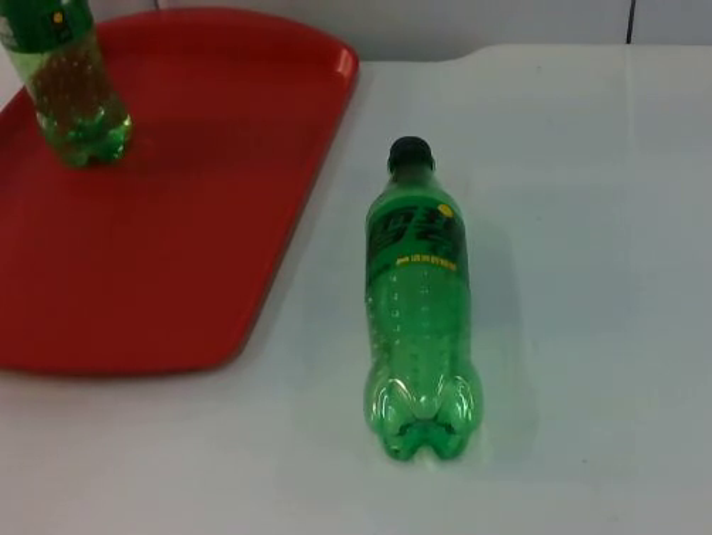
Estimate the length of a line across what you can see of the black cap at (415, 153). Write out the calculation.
True span ≈ 2.6 cm
Edges: (391, 155), (430, 152)
Span in pixels = sqrt((430 - 391)^2 + (155 - 152)^2) = 39 px
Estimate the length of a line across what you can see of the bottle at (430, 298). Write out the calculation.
True span ≈ 5.8 cm
Edges: (366, 298), (470, 298)
Span in pixels = 470 - 366 = 104 px
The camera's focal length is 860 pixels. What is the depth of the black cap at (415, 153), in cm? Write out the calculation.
Distance = focal length * true span / span in pixels = 860 * 2.6 / 39 = 57.3 cm
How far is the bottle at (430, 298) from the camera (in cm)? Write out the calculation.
Distance = focal length * true span / span in pixels = 860 * 5.8 / 104 = 48.0 cm
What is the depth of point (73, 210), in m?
0.601
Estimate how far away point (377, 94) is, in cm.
69.2
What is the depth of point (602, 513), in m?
0.440
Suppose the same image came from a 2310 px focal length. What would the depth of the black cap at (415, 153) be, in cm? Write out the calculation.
Distance = focal length * true span / span in pixels = 2310 * 2.6 / 39 = 154.0 cm
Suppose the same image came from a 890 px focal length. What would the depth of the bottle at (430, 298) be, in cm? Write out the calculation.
Distance = focal length * true span / span in pixels = 890 * 5.8 / 104 = 49.6 cm
